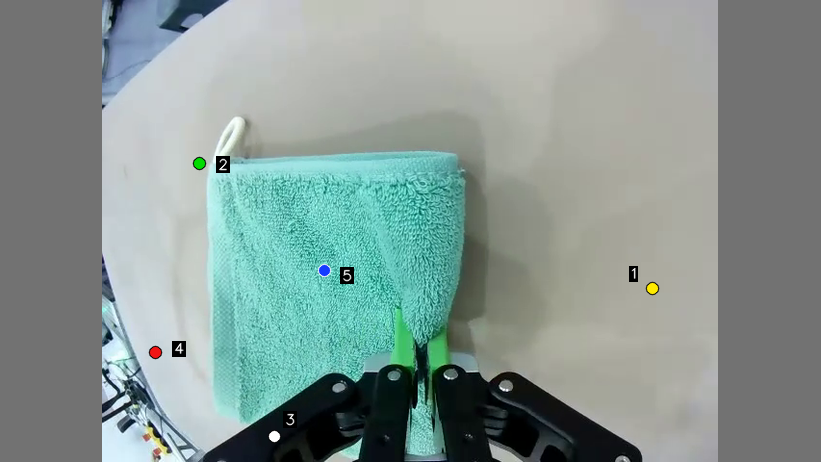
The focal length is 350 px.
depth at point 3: 7.8 cm
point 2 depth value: 22.9 cm
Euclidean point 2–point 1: 29.5 cm
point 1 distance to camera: 12.1 cm
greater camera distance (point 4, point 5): point 4
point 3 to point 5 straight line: 9.2 cm
